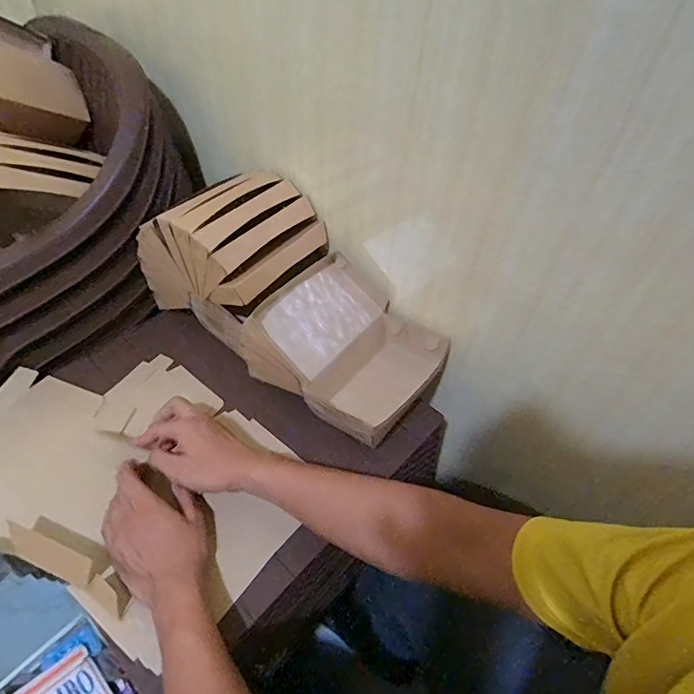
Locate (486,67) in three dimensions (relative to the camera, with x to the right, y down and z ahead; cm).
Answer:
(12.2, -24.4, 41.3)

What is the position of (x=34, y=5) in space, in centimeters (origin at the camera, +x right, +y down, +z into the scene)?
(-59.0, -64.4, 89.2)

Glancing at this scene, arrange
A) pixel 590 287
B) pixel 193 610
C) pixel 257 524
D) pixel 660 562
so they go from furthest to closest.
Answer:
pixel 257 524 > pixel 590 287 > pixel 193 610 > pixel 660 562

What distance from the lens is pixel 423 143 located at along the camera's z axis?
49.9 centimetres

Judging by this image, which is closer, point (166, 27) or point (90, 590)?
point (90, 590)

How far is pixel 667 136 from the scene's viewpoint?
0.34m

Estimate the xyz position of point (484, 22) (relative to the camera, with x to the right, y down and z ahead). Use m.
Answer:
(0.114, -0.271, 0.394)

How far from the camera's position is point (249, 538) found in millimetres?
526

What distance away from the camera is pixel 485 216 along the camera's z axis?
49.8 centimetres

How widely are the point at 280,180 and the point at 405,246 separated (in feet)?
0.71

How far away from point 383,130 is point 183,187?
0.38m

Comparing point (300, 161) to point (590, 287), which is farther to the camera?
point (300, 161)

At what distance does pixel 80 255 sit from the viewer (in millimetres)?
679

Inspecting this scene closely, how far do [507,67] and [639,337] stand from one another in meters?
0.28

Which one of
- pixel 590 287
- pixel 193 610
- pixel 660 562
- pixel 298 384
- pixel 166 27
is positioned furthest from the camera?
pixel 166 27

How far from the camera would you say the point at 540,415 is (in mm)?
601

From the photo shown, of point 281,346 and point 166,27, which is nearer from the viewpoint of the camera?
point 281,346

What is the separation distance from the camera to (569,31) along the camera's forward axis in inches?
14.06

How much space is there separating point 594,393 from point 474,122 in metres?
0.32

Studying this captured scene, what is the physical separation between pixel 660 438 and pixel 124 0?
939 millimetres

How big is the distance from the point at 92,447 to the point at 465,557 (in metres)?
0.45

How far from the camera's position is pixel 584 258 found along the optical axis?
0.45 m

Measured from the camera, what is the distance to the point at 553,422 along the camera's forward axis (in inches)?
23.32
